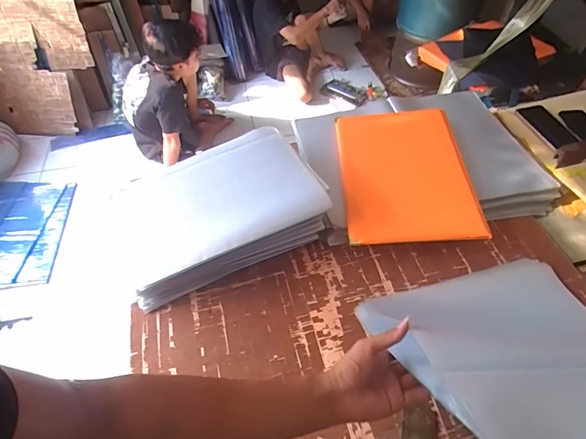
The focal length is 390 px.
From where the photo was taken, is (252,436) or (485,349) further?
(485,349)

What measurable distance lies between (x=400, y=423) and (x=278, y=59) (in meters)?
2.509

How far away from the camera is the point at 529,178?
78.6 cm

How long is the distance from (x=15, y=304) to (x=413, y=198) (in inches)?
74.99

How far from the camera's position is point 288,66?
2.631 meters

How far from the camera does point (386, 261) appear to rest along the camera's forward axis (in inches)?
28.73

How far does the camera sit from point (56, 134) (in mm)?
2390

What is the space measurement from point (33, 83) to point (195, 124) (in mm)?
919

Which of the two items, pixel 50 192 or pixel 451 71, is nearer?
pixel 451 71

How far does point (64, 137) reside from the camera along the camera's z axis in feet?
7.868

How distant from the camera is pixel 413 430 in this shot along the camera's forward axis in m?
0.552

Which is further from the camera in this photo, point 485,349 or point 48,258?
point 48,258

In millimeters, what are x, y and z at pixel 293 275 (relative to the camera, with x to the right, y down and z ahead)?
(1, 102, 717)

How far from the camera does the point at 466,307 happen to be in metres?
0.573

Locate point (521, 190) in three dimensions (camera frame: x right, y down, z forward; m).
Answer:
(0.447, -0.057, 0.768)

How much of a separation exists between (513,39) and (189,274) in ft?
6.598

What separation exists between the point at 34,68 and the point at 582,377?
2698mm

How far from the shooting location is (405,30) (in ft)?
8.479

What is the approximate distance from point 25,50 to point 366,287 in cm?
240.3

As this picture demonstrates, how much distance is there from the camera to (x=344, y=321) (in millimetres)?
658

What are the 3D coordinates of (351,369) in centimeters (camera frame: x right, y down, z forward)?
(7.2, 18.5, 48.3)

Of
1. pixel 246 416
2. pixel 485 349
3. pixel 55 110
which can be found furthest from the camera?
pixel 55 110

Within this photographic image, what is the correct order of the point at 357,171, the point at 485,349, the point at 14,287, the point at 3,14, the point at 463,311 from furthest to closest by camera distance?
the point at 3,14 → the point at 14,287 → the point at 357,171 → the point at 463,311 → the point at 485,349
